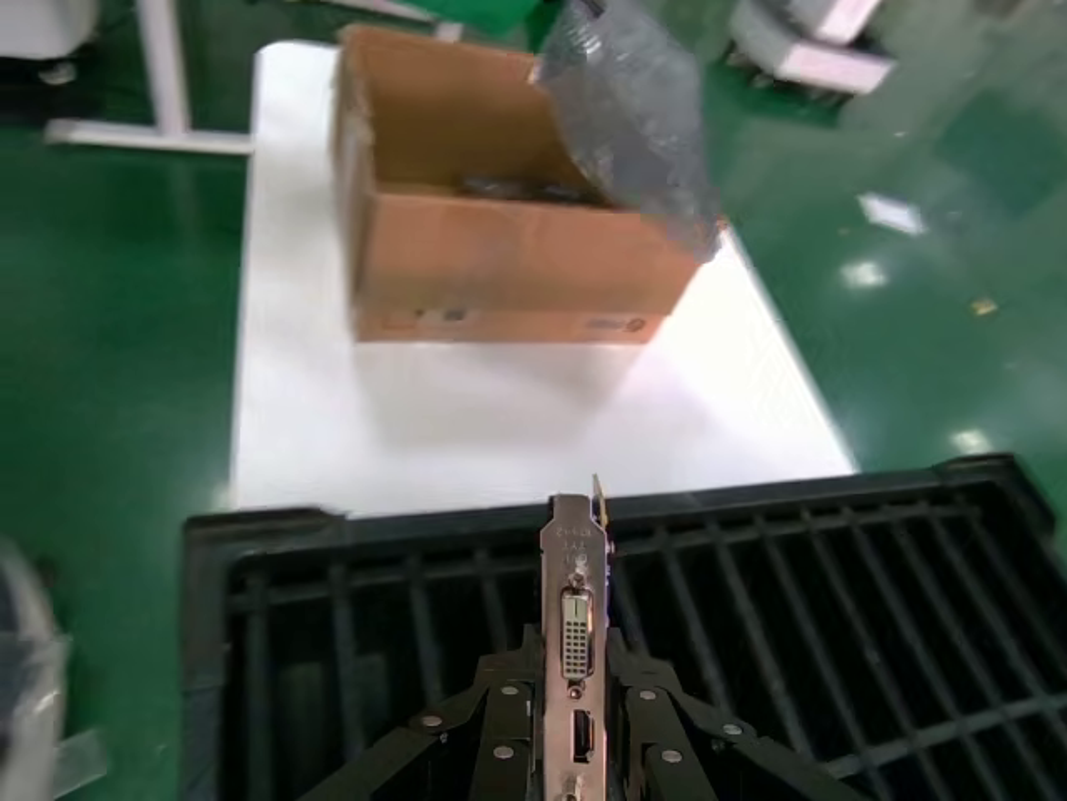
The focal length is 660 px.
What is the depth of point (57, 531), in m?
1.057
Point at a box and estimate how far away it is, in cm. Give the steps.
Location: (435, 117)
Endpoints: (514, 341), (517, 54)
Apparent size = √((517 − 514)² + (341 − 54)²) = 287 px
Physical size ≈ 28.8 cm
Depth = focal length × physical size ÷ apparent size = 660 × 28.8 ÷ 287 = 66.2 cm
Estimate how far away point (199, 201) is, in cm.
160.6
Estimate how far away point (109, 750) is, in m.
0.914
